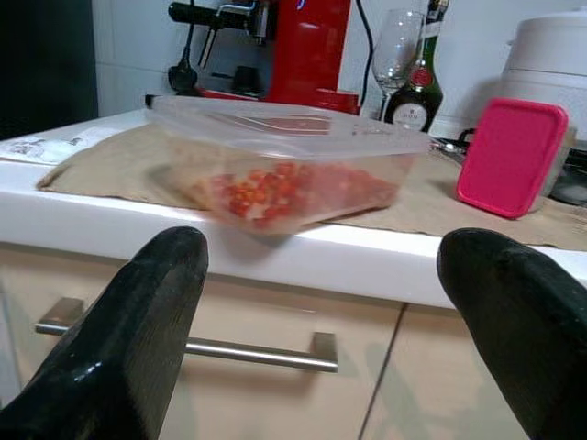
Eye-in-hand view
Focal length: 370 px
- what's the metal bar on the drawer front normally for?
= pulling the drawer open
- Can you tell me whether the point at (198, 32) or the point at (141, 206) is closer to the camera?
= point at (141, 206)
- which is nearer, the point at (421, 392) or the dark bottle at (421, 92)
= point at (421, 392)
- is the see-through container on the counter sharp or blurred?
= It's blurred, with its edges looking smeared.
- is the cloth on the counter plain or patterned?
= mostly plain
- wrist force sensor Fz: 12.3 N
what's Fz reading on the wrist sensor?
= Fz is reading 12.3 N.
